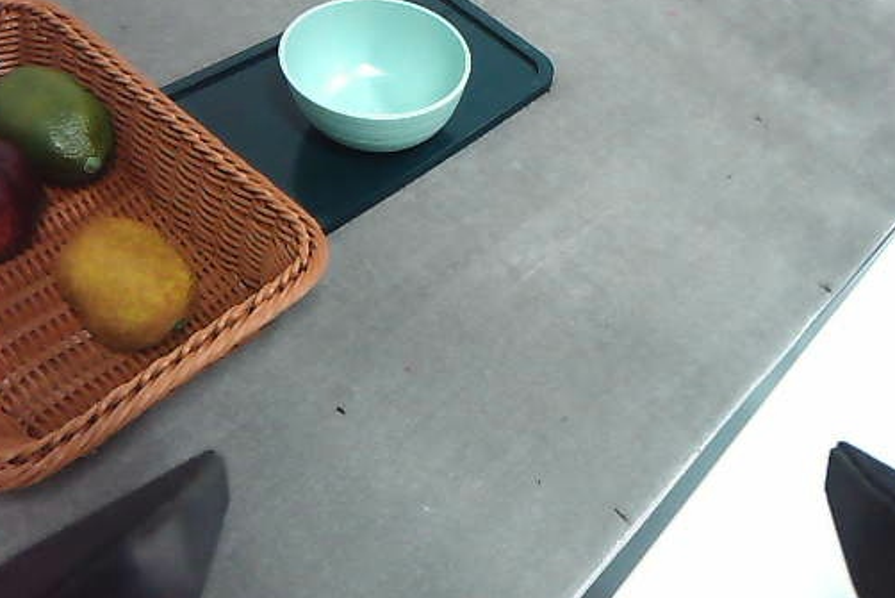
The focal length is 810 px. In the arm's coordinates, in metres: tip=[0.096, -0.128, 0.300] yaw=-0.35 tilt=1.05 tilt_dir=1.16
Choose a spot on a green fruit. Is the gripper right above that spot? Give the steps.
Green fruit: at (50, 118)
Spot straight below the gripper: below the image
Gap right in the image ≈ -0.246 m
Gap up in the image ≈ 0.295 m
Image right, in the arm's axes = (cos(yaw), sin(yaw)) = (cos(-0.35), sin(-0.35)) = (0.939, -0.343)
Image up, in the arm's axes = (-sin(yaw), cos(yaw)) = (0.343, 0.939)
Move = gap right × image right + gap up × image up = -0.246 × (0.939, -0.343) + 0.295 × (0.343, 0.939) = (-0.130, 0.361) m
Goal = tip + move = (0.096, -0.128) + (-0.130, 0.361) = (-0.034, 0.233) m
Length of the move = √((-0.130)² + 0.361²) = 0.384 m
Lined up (within 0.02 m)? 0.384 ≥ 0.02, so no
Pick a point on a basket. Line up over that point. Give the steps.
Basket: at (286, 240)
Spot straight below the gripper: below the image
Gap right in the image ≈ -0.109 m
Gap up in the image ≈ 0.231 m
Image right, in the arm's axes = (cos(yaw), sin(yaw)) = (cos(-0.35), sin(-0.35)) = (0.939, -0.343)
Image up, in the arm's axes = (-sin(yaw), cos(yaw)) = (0.343, 0.939)
Move = gap right × image right + gap up × image up = -0.109 × (0.939, -0.343) + 0.231 × (0.343, 0.939) = (-0.023, 0.254) m
Goal = tip + move = (0.096, -0.128) + (-0.023, 0.254) = (0.073, 0.126) m
Length of the move = √((-0.023)² + 0.254²) = 0.255 m
Lined up before the move (within 0.02 m)? 0.255 ≥ 0.02, so no
